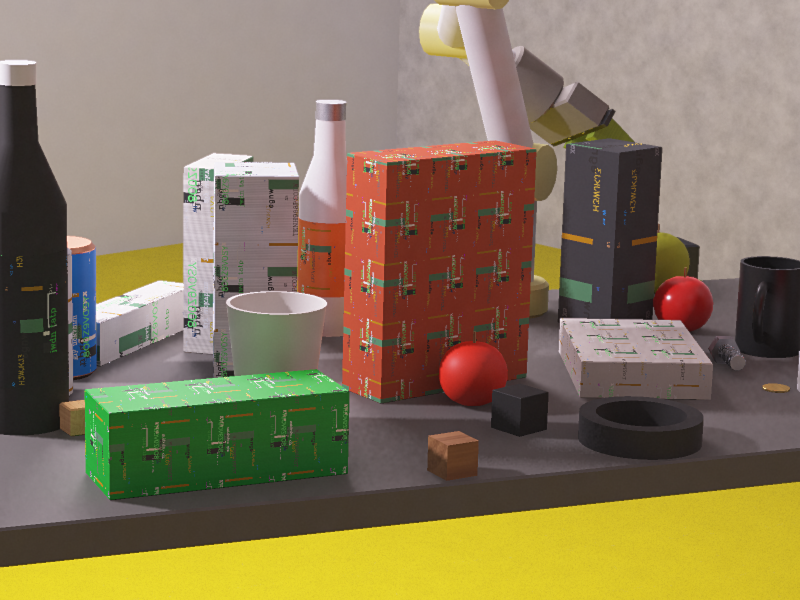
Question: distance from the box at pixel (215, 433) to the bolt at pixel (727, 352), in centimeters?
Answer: 60

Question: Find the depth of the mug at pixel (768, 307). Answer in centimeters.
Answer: 191

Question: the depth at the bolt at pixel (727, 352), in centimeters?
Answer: 186

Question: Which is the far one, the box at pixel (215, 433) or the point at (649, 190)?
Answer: point at (649, 190)

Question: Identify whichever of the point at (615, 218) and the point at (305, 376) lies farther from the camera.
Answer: point at (615, 218)

